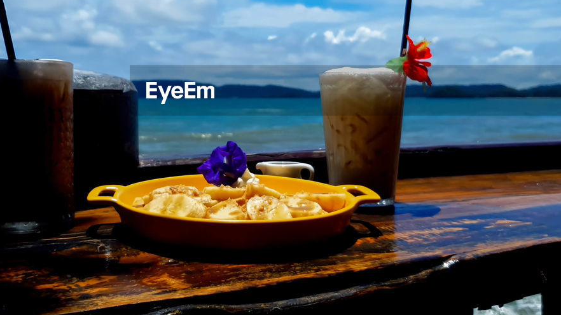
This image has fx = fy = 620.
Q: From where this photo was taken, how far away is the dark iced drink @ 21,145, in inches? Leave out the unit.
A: 21.9
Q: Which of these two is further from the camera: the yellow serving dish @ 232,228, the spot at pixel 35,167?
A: spot at pixel 35,167
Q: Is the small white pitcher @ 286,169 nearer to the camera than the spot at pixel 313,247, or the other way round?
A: spot at pixel 313,247
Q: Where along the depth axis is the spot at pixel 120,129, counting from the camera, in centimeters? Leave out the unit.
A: 74.7
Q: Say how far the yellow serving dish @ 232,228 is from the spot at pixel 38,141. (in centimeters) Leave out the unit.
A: 20.7
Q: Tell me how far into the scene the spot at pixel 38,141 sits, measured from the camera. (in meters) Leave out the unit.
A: 0.562
